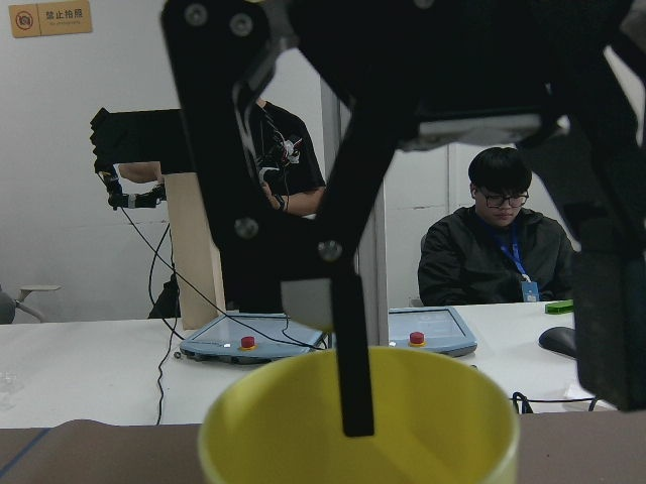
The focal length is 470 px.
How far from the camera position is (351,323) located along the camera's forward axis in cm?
13.7

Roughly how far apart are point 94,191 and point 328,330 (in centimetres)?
260.2

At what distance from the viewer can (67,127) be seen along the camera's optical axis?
2377 millimetres

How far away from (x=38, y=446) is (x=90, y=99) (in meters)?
2.210

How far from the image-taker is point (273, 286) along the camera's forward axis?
0.129 metres

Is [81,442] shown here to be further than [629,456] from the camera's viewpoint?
Yes

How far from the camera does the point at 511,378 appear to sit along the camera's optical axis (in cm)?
85.2

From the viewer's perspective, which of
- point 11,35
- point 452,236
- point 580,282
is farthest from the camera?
point 11,35

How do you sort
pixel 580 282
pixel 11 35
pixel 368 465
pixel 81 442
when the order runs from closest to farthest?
pixel 580 282, pixel 368 465, pixel 81 442, pixel 11 35

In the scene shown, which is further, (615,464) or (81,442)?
(81,442)

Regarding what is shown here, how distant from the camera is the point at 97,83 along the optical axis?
7.668 feet

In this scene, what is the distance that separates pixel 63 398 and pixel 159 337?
293mm

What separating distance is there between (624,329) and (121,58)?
8.555 feet

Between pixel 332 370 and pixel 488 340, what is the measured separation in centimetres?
90.0

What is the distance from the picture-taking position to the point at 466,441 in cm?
15.7

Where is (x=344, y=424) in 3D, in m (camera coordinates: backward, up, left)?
(-0.150, -0.057, -0.007)

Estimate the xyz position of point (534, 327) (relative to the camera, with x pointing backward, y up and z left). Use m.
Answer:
(-1.075, -0.189, -0.483)

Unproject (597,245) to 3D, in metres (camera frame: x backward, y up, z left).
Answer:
(-0.147, 0.000, -0.086)

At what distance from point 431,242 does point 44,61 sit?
82.32 inches

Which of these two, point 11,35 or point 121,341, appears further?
point 11,35

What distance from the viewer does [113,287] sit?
2528 mm

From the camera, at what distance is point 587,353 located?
156 millimetres

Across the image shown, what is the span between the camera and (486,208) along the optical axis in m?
1.597
